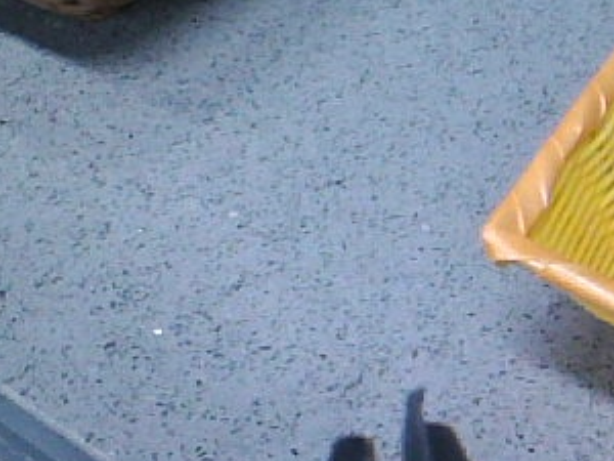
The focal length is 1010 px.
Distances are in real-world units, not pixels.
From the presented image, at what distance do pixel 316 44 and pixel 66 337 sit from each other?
0.190 meters

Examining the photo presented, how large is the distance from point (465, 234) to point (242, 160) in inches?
4.14

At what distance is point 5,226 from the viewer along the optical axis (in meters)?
0.429

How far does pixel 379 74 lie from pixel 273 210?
95 mm

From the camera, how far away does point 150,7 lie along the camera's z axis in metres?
0.518

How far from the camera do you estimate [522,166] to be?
0.423 meters

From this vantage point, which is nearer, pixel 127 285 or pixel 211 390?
pixel 211 390

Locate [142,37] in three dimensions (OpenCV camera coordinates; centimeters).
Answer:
(-8.0, -9.4, 50.3)

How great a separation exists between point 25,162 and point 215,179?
8.6 cm

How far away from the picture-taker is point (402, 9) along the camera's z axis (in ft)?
1.648

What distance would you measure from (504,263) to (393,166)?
0.131 m

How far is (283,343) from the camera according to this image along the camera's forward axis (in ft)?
1.237

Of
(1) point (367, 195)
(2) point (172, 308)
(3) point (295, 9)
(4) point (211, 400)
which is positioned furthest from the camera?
(3) point (295, 9)

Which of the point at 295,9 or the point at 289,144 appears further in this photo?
the point at 295,9

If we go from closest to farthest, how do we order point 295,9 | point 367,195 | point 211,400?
point 211,400 < point 367,195 < point 295,9

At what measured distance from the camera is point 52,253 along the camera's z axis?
1.369 feet

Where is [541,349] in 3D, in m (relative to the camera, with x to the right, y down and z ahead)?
(0.086, 0.043, 0.363)

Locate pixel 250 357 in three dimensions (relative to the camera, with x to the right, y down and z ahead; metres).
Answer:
(-0.021, 0.047, 0.374)

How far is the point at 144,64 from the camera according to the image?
1.608 feet

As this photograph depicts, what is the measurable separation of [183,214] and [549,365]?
0.536 feet

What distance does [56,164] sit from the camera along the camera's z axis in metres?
0.450

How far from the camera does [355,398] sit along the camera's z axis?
1.175ft

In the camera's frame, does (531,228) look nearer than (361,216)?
Yes
